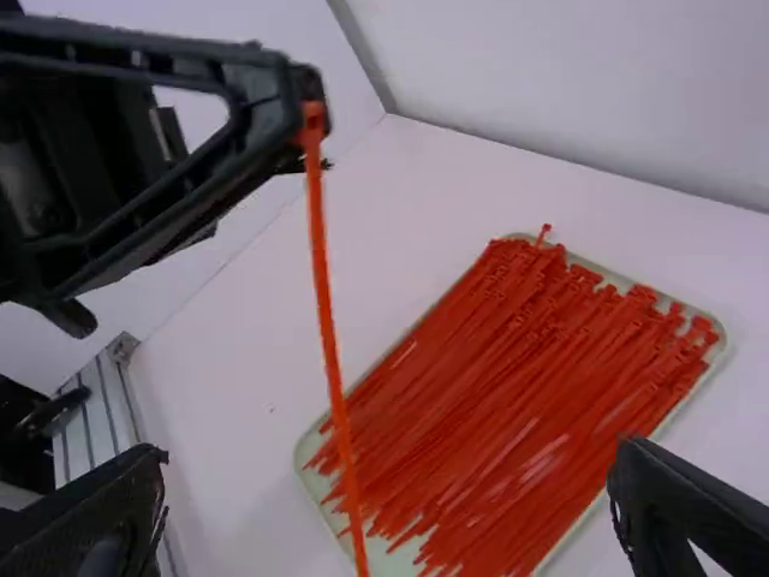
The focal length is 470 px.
Q1. Move the jaws to point at the shallow white plastic dish at column 380, row 559: how far each way, in inches?
A1. left 0.3, then down 12.6

Q2. Question for the scene: gripper goes 20 inches ahead in its facing direction — is the shallow white plastic dish at column 380, row 559 still beyond it? True or false?
A2. false

